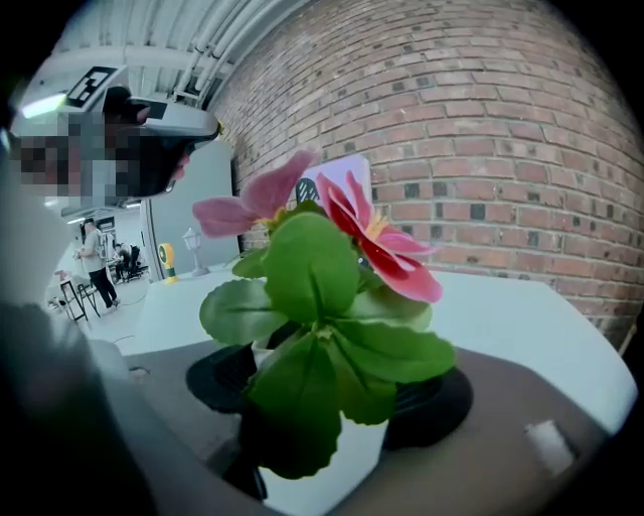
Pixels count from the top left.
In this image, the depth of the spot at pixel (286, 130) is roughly 58 centimetres.
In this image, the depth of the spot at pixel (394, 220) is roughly 43 centimetres.
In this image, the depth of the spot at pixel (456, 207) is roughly 32 centimetres.
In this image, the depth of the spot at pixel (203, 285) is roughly 39 centimetres.
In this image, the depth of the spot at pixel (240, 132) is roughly 80 centimetres.
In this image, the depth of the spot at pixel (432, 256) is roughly 39 centimetres.
